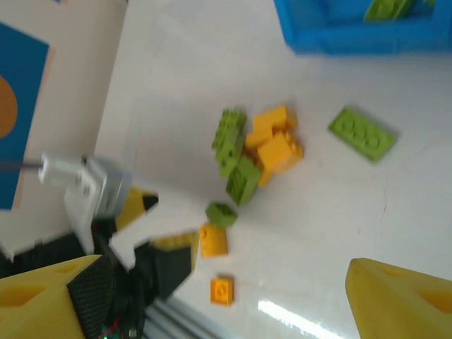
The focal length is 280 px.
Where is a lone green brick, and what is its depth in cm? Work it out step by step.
Location: (361, 133)
Edges: (336, 115), (389, 149)
Span in the image = √((389 − 336)² + (149 − 115)²) = 63 px
Physical span ≈ 6.6 cm
Depth = focal length × physical span ÷ span in the image = 280 × 6.6 ÷ 63 = 29.3 cm
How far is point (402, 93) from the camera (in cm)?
28.0
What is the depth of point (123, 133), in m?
0.62
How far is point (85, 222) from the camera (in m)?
0.23
